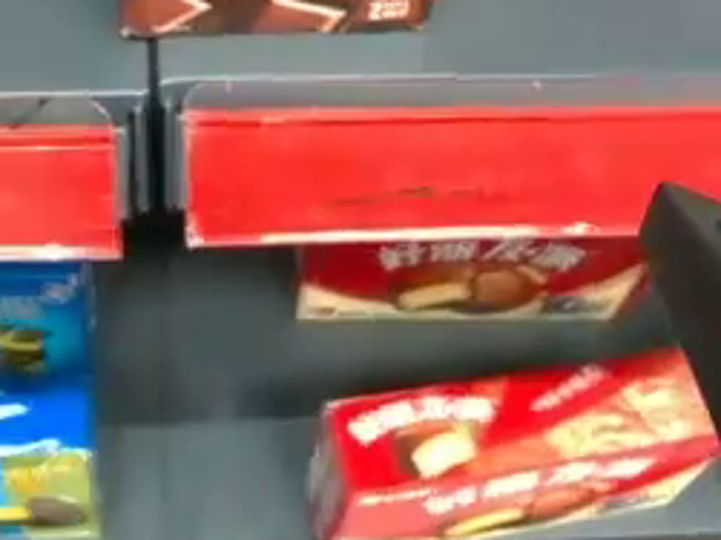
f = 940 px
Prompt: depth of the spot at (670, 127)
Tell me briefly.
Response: Relative to the camera, the spot at (670, 127) sits at a depth of 29.2cm.

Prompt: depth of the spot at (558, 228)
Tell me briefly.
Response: Relative to the camera, the spot at (558, 228) sits at a depth of 31.5cm.

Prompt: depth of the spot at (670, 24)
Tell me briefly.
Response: Relative to the camera, the spot at (670, 24) sits at a depth of 30.4cm.

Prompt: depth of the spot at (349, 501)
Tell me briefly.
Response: Relative to the camera, the spot at (349, 501) sits at a depth of 53.4cm.

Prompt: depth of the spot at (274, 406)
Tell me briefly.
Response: Relative to the camera, the spot at (274, 406) sits at a depth of 66.1cm.

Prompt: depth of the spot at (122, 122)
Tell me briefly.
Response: Relative to the camera, the spot at (122, 122) sits at a depth of 26.7cm.

